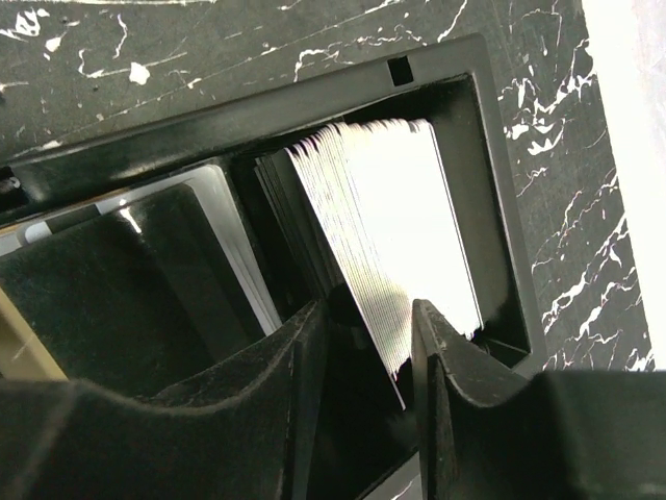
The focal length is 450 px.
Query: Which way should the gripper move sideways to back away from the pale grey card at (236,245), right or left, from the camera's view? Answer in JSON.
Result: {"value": "right"}
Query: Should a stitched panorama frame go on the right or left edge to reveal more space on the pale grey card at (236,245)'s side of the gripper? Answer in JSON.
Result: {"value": "left"}
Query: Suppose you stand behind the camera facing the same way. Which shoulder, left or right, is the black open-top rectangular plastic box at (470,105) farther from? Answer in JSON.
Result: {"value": "left"}
